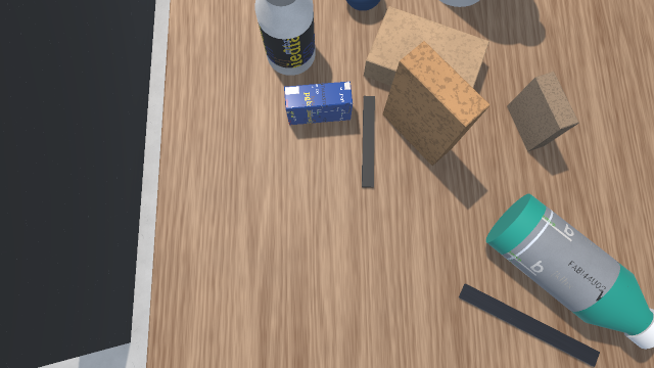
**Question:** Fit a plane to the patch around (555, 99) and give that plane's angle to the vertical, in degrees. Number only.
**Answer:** 90

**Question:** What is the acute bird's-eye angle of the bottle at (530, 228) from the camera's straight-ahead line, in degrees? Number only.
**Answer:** 49

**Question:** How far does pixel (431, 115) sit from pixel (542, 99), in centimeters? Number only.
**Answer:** 10.3

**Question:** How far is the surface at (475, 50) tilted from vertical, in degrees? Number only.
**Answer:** 90

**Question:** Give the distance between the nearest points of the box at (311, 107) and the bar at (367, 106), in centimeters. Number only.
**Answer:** 1.2

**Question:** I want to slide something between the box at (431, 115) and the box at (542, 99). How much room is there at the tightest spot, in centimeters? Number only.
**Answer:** 6.7

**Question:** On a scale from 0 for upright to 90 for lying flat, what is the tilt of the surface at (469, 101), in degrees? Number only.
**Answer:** 90

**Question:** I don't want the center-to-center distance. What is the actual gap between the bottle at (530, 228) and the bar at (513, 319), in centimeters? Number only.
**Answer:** 1.9

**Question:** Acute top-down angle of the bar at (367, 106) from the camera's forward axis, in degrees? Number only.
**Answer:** 2

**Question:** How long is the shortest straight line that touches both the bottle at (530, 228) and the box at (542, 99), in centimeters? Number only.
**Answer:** 5.0

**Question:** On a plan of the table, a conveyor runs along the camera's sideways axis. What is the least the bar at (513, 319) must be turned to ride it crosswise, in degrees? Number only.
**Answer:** 63

